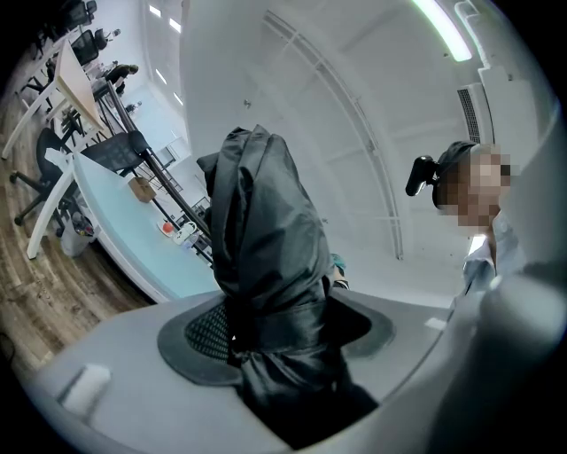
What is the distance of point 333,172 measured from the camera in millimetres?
2827

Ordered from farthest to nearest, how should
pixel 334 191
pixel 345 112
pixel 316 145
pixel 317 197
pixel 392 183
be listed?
pixel 317 197, pixel 334 191, pixel 316 145, pixel 392 183, pixel 345 112

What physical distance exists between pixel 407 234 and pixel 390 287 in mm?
1328

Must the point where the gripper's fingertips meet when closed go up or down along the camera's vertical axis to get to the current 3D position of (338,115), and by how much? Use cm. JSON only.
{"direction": "up", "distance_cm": 194.9}

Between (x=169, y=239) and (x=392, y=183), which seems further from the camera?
(x=392, y=183)

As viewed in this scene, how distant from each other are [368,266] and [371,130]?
3.199 meters

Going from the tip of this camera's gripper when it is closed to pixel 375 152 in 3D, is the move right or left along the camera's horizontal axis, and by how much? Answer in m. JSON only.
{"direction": "right", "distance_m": 1.414}

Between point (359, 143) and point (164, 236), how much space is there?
2.931m

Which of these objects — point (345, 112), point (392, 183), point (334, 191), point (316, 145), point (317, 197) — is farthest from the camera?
point (317, 197)

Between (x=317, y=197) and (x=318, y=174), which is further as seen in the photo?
(x=317, y=197)

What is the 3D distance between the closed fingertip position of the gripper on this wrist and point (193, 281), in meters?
0.836

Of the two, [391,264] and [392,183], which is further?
[391,264]

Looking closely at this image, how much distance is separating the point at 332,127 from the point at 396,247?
3000 mm

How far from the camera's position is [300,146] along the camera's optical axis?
115.06 inches

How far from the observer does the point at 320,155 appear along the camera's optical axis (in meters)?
2.756

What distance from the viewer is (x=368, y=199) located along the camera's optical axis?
2593 mm

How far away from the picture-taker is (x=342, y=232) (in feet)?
13.174

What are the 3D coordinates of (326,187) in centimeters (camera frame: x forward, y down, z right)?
(330.0, -96.6, 113.7)

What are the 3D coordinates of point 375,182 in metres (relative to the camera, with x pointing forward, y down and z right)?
(2.234, -0.829, 1.801)

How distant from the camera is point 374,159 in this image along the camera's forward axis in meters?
1.826

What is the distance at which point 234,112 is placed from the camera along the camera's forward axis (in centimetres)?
306.4

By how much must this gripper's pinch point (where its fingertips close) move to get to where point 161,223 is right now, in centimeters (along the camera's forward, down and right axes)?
(74.2, -6.0, -97.0)

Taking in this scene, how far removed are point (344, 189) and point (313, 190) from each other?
98.6cm

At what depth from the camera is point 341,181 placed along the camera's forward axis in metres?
2.837

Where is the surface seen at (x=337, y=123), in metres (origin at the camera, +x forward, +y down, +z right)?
(1.973, -1.823, 0.982)

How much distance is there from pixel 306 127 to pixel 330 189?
157.4cm

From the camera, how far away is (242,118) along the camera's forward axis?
324.6cm
